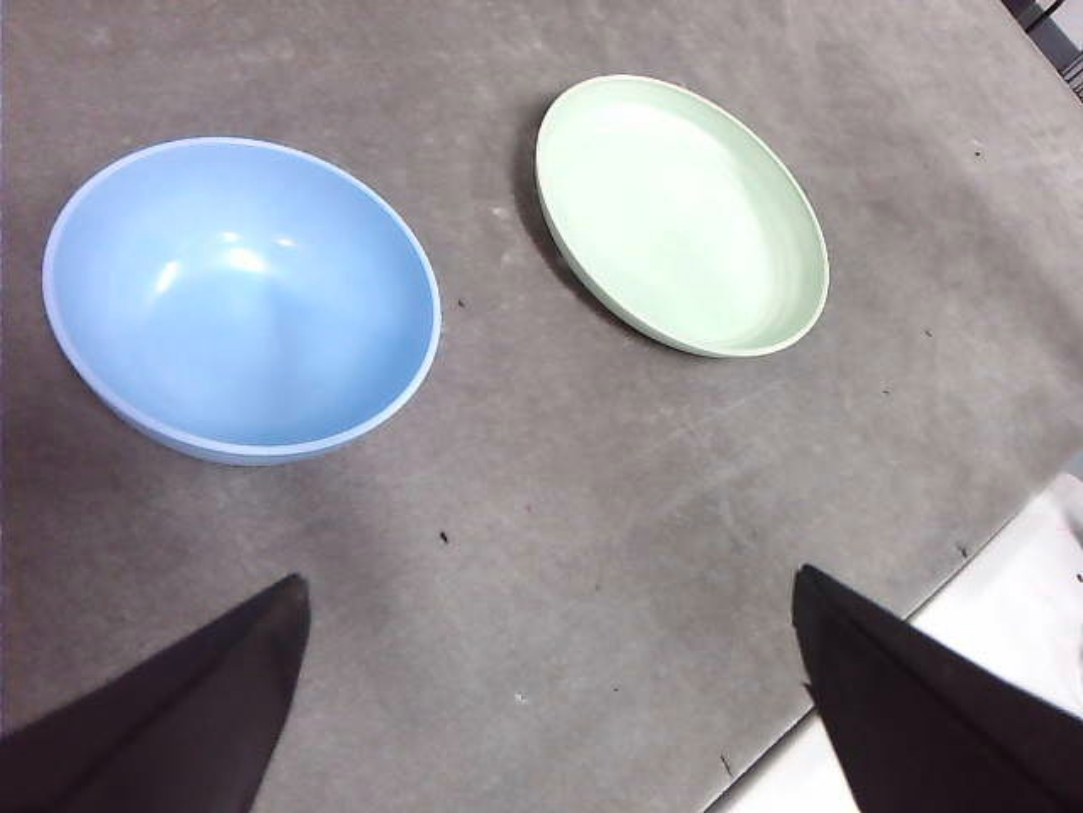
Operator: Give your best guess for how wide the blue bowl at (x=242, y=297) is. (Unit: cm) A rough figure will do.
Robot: About 13 cm across.
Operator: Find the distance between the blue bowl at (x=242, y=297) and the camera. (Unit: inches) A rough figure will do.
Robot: 13 in or so.
